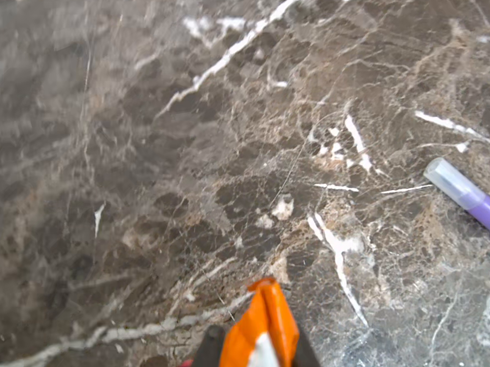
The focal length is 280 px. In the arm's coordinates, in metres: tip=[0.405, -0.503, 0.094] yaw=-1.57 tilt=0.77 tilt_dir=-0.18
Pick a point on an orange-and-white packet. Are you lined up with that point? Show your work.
Orange-and-white packet: at (267, 314)
Spot straight below the gripper: (253, 340)
Error right in the picture ≈ 0.002 m
Error up in the picture ≈ 0.009 m
Picture right, in the arm's axes = (cos(yaw), sin(yaw)) = (cos(-1.57), sin(-1.57)) = (0.001, -1.000)
Picture up, in the arm's axes = (-sin(yaw), cos(yaw)) = (1.000, 0.001)
Move = error right * picture right + error up * picture up = 0.002 * (0.001, -1.000) + 0.009 * (1.000, 0.001) = (0.009, -0.002) m
New position = tip + move = (0.405, -0.503) + (0.009, -0.002) = (0.414, -0.505) m
Distance to move = sqrt(0.009^2 + (-0.002)^2) = 0.009 m
Lined up (within 0.02 m)? 0.009 < 0.02, so yes
